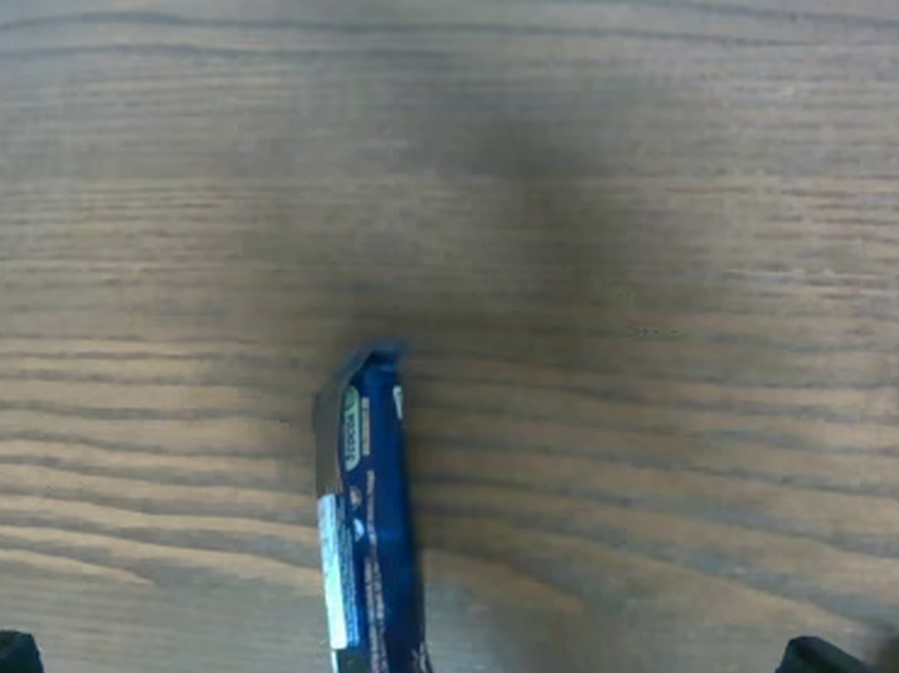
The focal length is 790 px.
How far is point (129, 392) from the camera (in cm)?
26.8
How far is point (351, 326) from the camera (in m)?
0.26
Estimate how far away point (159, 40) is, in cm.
30.3
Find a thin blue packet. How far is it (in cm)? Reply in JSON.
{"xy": [380, 662], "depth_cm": 20.8}
